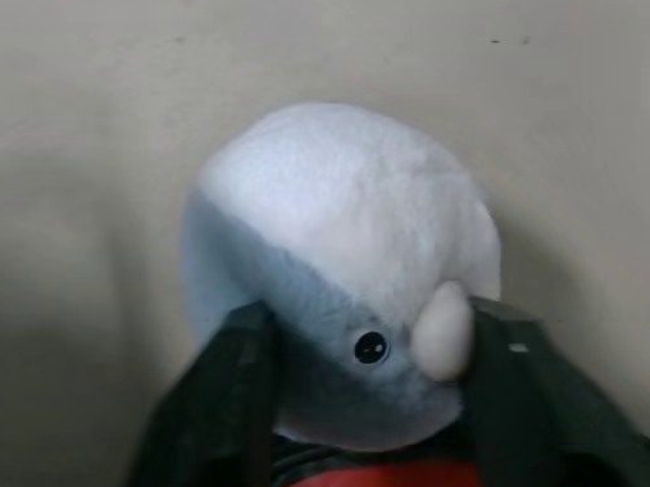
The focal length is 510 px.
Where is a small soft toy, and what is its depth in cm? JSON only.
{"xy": [332, 215], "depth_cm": 8.6}
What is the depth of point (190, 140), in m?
0.179
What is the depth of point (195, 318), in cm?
10.1
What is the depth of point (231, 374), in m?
0.070
